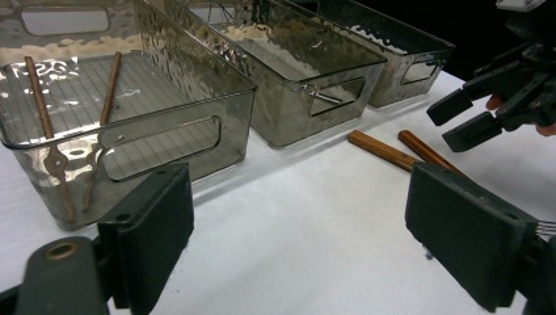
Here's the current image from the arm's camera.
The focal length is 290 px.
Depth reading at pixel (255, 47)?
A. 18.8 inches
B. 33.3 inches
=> A
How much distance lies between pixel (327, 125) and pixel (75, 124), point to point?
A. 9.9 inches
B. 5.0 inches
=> A
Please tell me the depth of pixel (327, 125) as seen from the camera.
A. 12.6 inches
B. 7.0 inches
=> A
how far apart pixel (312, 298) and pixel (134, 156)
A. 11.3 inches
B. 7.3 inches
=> B
